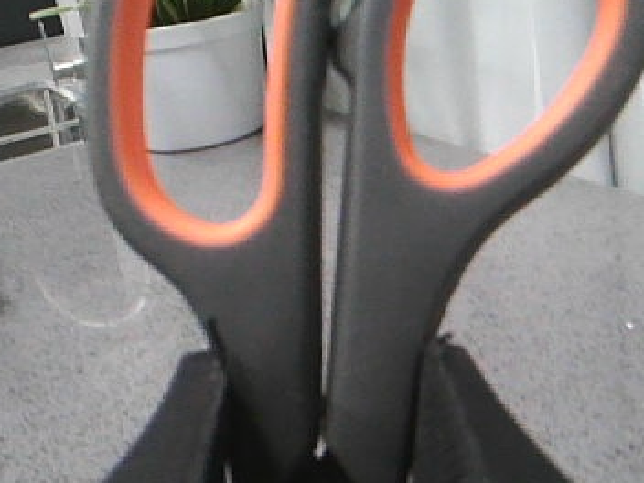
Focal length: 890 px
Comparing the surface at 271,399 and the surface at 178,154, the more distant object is the surface at 178,154.
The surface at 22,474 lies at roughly 41cm from the camera.
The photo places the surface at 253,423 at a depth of 11cm.
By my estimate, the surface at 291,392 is 11cm from the camera.
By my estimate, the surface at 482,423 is 9cm from the camera.
